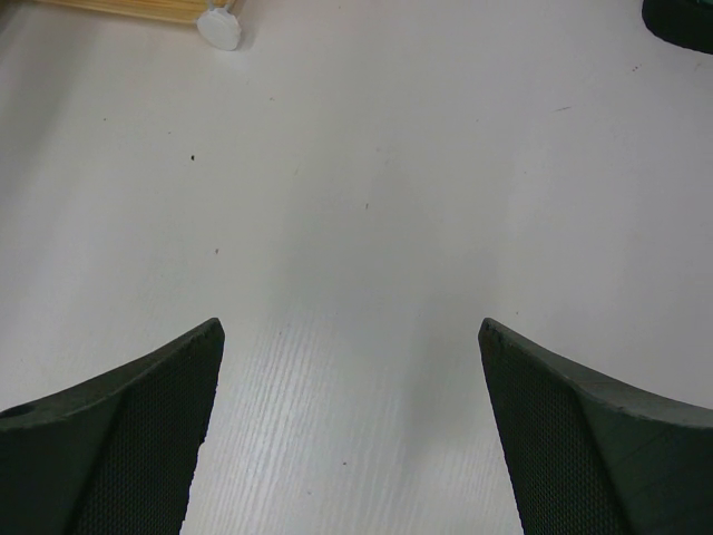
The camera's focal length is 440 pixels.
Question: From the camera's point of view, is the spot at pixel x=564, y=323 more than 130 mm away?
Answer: yes

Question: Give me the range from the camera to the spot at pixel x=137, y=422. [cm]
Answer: 9.0 cm

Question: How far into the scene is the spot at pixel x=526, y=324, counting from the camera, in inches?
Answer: 11.1 in

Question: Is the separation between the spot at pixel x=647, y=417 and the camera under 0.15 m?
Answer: yes

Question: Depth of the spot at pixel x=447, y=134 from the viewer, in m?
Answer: 0.327 m

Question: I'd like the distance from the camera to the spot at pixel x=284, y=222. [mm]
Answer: 327 mm

